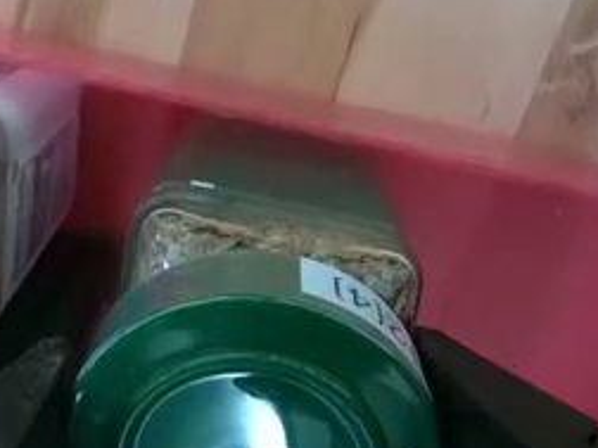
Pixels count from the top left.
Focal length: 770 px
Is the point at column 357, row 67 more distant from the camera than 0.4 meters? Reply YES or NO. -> NO
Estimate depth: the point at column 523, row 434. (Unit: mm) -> 79
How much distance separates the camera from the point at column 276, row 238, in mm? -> 105
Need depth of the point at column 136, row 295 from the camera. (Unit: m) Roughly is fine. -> 0.09
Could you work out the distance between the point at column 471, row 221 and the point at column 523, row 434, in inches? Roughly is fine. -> 5
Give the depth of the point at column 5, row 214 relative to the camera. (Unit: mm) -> 125
